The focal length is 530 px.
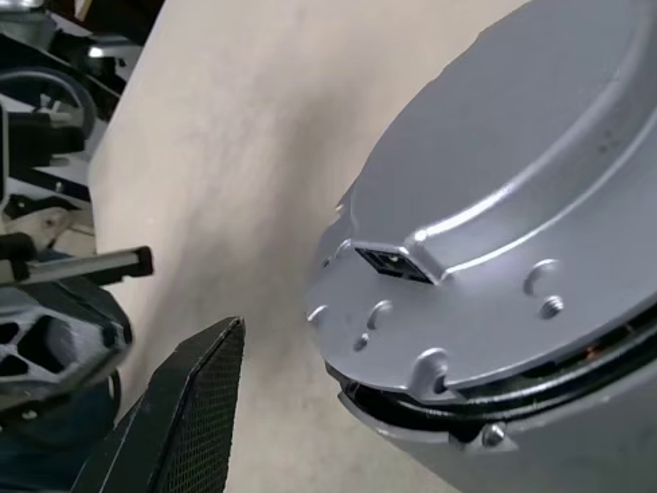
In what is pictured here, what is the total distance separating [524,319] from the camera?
6.0cm

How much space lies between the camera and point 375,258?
7.9cm

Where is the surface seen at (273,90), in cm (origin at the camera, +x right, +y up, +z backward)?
(-2.9, 8.3, -28.4)

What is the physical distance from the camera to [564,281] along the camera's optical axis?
59 millimetres

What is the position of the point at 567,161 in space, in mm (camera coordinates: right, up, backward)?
(30, 11, -64)

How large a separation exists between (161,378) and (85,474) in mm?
17

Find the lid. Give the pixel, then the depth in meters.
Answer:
[563,203], 0.065 meters

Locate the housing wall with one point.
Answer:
(578, 474)

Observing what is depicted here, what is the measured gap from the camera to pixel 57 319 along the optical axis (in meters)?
0.150

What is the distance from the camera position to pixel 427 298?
7.0 cm

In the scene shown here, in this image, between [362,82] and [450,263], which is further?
[362,82]

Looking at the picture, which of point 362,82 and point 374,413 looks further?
point 362,82

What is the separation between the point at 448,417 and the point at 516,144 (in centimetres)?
3.6

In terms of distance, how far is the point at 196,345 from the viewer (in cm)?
8.9

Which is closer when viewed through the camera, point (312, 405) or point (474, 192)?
point (474, 192)

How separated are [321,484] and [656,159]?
0.139 meters

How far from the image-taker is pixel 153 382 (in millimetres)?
80

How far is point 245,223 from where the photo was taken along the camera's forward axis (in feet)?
0.871
